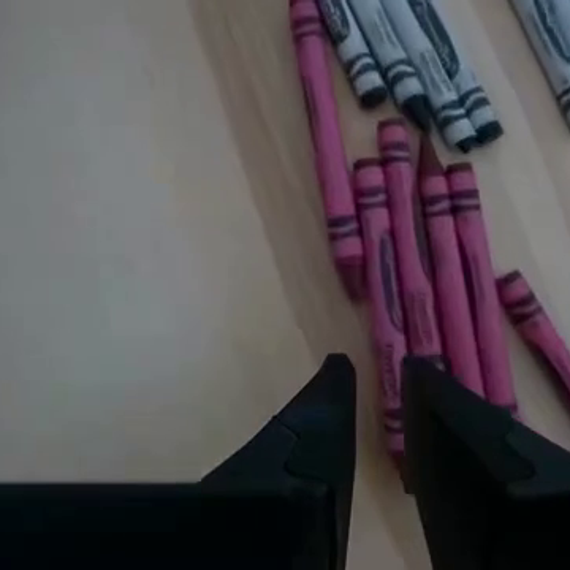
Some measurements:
If this photo were mirrored by mistake, on which side of the pink crayon seen at (483,301) would the magenta crayon seen at (325,124) appear, left or right?
right

From this camera angle, which side of the magenta crayon seen at (325,124) should you avoid searching to find the pink crayon seen at (483,301): left or right?
left

